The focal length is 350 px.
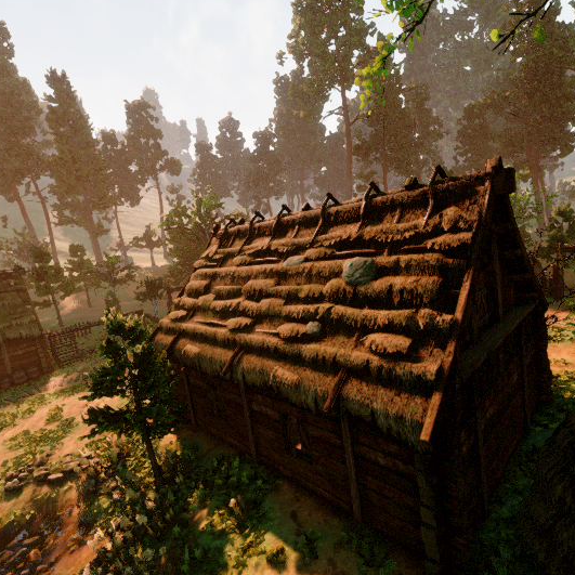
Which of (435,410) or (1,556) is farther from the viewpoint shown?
(1,556)

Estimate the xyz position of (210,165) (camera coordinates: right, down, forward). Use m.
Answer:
(-15.91, -25.40, 70.98)

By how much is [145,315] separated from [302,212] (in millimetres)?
24899

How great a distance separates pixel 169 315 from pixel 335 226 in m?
8.09

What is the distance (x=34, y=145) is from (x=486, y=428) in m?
74.0

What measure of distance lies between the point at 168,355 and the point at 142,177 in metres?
60.7

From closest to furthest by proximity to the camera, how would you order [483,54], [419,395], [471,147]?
[419,395] < [471,147] < [483,54]

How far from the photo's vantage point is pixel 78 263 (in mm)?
44767

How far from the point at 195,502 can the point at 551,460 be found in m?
9.37

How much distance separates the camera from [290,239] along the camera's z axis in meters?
12.1

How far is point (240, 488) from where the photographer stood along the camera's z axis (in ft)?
35.3

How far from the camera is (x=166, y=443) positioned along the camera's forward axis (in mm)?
13692

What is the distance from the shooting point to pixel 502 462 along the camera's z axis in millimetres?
9314

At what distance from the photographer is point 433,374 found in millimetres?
6413

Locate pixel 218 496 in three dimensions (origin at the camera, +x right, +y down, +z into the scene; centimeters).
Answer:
(-210, 631, 1061)

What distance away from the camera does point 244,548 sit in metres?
8.61

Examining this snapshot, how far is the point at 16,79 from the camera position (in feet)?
183

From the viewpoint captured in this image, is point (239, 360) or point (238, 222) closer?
point (239, 360)

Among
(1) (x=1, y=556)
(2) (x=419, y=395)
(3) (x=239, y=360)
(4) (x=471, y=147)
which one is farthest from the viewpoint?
(4) (x=471, y=147)

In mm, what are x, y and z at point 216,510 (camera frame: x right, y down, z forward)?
(-2046, 6363, 10024)

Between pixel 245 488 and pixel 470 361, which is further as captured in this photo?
pixel 245 488

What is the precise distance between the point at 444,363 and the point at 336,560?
501 centimetres

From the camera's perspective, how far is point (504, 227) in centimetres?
909
